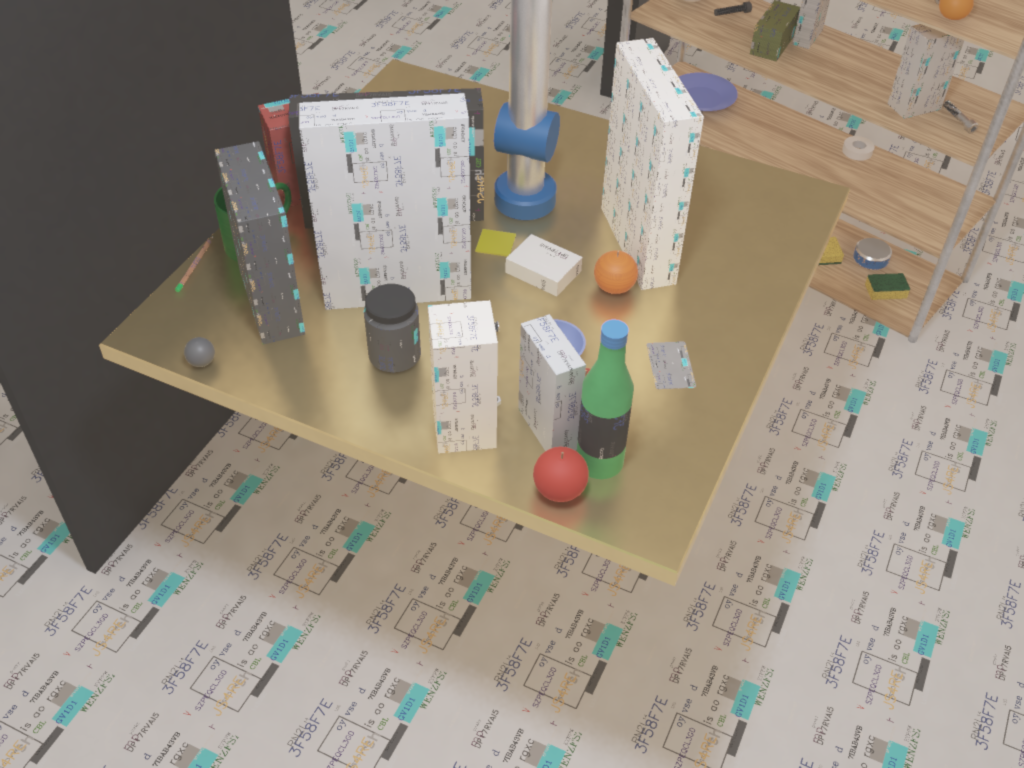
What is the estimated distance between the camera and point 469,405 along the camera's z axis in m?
1.37

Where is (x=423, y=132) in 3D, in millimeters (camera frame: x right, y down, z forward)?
(-109, -311, 1409)

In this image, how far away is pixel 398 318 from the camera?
145.2cm

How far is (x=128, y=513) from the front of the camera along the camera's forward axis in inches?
84.86

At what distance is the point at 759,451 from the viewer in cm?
234.8

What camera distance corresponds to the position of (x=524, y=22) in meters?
1.52

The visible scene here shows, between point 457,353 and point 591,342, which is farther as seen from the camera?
point 591,342

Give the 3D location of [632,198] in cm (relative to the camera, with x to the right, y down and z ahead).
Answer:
(17.0, -26.2, 161.1)

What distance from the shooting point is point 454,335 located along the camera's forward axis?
1.31m

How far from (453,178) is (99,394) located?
84.5 cm

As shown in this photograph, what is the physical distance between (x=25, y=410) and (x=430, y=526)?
0.77 m

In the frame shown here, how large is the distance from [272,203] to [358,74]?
6.471 feet

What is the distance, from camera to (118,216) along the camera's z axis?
6.045 ft

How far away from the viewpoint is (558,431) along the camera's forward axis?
54.86 inches

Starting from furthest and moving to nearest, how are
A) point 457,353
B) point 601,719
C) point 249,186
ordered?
1. point 601,719
2. point 249,186
3. point 457,353

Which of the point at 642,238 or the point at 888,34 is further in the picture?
the point at 888,34

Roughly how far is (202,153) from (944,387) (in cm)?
161.3
